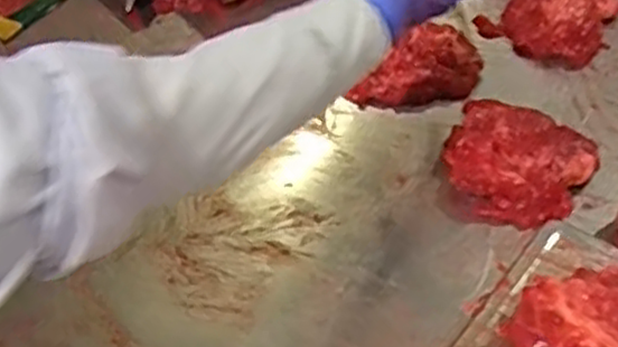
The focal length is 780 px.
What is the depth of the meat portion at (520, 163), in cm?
74.5
